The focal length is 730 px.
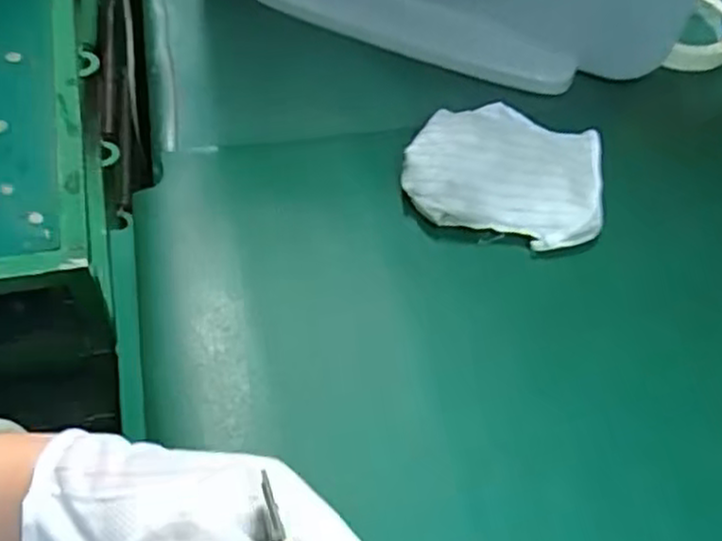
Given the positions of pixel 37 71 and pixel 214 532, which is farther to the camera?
pixel 37 71

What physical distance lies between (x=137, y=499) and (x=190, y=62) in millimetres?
359

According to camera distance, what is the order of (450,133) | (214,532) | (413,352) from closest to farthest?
(214,532) → (413,352) → (450,133)

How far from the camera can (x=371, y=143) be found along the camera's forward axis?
486 mm

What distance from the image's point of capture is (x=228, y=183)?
1.473 ft

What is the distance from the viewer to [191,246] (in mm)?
430

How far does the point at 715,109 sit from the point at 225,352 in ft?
1.333

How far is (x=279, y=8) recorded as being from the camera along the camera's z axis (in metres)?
0.564

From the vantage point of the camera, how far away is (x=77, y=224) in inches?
22.51

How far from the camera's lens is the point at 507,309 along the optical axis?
42.9cm

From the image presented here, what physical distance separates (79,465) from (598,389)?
0.903 ft

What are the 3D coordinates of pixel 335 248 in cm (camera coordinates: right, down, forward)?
(-1.6, -1.3, 44.1)

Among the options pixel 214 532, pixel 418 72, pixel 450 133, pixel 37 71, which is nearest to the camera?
pixel 214 532

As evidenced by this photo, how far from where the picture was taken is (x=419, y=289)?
0.434m

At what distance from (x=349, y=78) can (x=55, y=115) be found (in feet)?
0.920

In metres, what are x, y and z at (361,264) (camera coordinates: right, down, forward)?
(0.000, -0.003, 0.439)

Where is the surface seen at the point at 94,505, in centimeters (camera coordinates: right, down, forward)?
(-9.8, 8.7, 26.6)

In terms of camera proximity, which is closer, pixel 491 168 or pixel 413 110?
pixel 491 168

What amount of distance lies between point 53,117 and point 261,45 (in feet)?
0.705

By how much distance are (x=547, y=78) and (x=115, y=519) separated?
0.436m

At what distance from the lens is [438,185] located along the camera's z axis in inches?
17.37

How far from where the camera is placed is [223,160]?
0.462m

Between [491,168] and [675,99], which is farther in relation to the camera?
[675,99]
